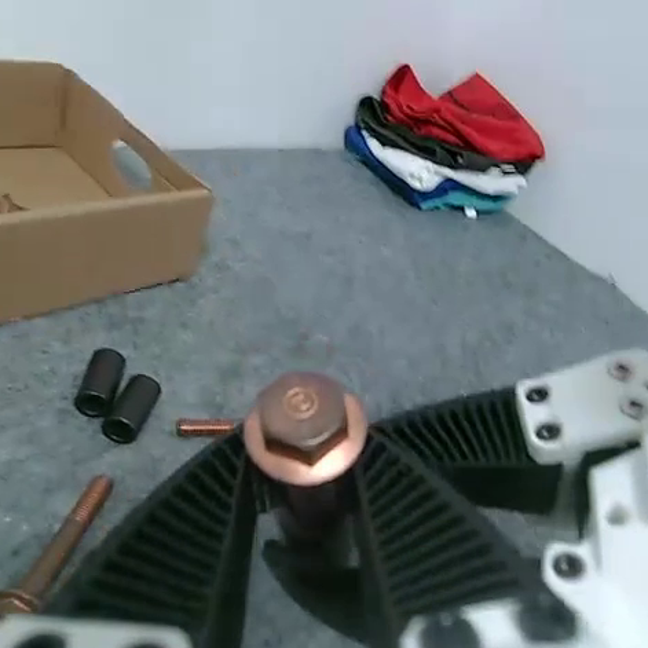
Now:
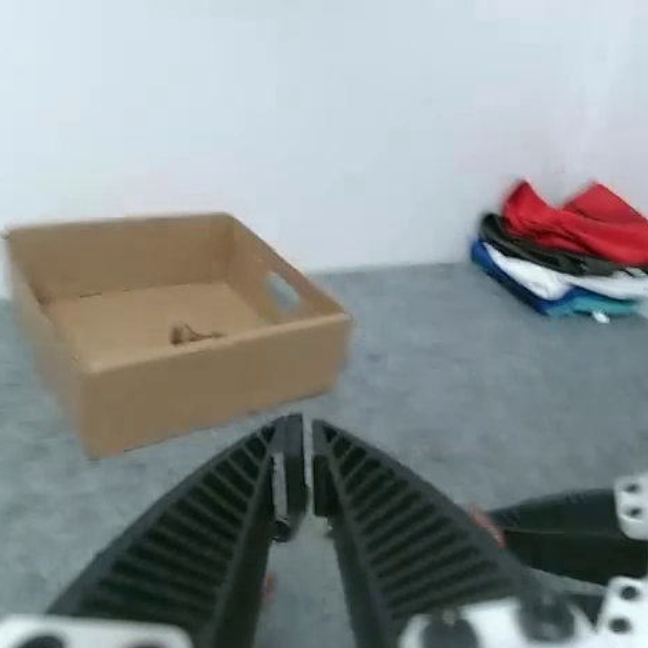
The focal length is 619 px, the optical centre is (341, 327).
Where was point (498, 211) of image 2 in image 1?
[377, 94]
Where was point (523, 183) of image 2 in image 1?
[404, 66]
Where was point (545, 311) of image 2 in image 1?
[417, 203]
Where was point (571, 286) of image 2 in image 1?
[445, 179]
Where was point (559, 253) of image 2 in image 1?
[436, 144]
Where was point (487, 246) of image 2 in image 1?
[363, 133]
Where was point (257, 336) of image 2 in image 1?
[95, 208]
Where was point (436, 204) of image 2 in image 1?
[311, 79]
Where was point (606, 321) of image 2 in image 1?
[475, 216]
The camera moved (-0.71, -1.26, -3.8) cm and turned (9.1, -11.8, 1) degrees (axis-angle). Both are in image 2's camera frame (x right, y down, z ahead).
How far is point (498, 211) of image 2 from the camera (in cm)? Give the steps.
Same point in image 1: (377, 94)
Lens distortion: small
Without the rotation = (377, 94) rotated by (-9.1, 11.8, -1) degrees = (501, 194)
Disparity in y = 194 − 211 = -17 px
Pixels from centre = 194 − 327 = -133 px
Depth = (focal length × move down − pixels from centre × move ahead) ÷ disparity = (619 × (-1.26) − (-133) × (-3.8)) ÷ (-17) = (-779.94 − 505.4) ÷ (-17) = -1285.34 ÷ (-17) = 75.6 cm
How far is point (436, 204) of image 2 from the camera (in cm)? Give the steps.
Same point in image 1: (311, 79)
Lens distortion: small
Without the rotation = (311, 79) rotated by (-9.1, 11.8, -1) degrees = (435, 185)
Disparity in y = 185 − 204 = -19 px
Pixels from centre = 185 − 327 = -142 px
Depth = (focal length × move down − pixels from centre × move ahead) ÷ disparity = (619 × (-1.26) − (-142) × (-3.8)) ÷ (-19) = (-779.94 − 539.6) ÷ (-19) = -1319.54 ÷ (-19) = 69.4 cm
